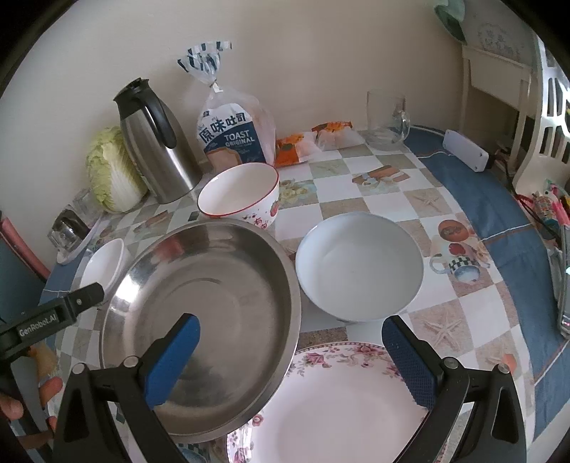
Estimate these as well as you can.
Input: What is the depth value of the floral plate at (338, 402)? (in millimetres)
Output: About 149 millimetres
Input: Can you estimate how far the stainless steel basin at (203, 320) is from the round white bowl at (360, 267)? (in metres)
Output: About 0.165 metres
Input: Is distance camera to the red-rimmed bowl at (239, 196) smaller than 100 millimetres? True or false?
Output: False
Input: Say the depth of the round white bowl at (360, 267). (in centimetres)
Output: About 20.8 centimetres
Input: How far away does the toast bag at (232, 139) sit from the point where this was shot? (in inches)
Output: About 13.2 inches
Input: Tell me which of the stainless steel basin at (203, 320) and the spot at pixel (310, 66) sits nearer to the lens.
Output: The stainless steel basin at (203, 320)
